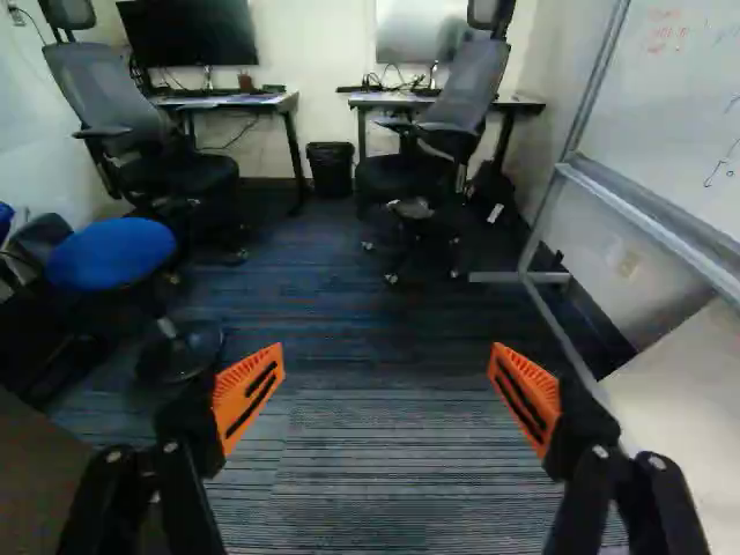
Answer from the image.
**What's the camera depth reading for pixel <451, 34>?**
About 1.76 m

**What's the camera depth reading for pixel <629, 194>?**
About 0.80 m

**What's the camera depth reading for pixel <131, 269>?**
About 0.75 m

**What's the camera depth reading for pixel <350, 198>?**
About 2.43 m

